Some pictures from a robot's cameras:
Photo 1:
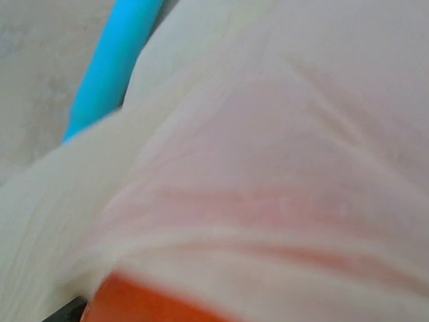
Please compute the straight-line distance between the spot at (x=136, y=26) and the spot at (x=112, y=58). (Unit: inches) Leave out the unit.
1.3
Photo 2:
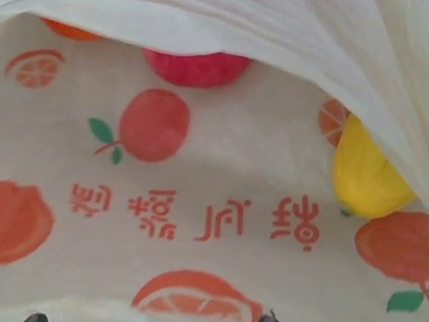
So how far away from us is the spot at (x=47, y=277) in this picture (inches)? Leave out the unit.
10.8
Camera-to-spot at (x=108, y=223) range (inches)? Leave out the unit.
10.9
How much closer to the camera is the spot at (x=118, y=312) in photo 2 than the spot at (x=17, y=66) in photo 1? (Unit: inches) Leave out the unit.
4.2
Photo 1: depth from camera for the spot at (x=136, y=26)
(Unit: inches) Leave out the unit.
11.5
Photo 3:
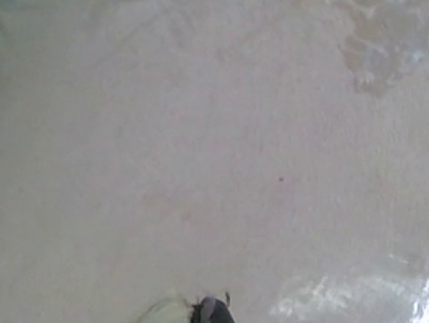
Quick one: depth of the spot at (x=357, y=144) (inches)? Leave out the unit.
8.1
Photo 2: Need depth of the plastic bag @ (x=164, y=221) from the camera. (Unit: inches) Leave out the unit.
10.6
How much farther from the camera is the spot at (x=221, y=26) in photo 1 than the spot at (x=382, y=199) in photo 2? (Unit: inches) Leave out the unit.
2.6
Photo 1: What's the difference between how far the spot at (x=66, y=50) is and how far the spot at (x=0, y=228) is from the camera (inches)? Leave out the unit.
2.3
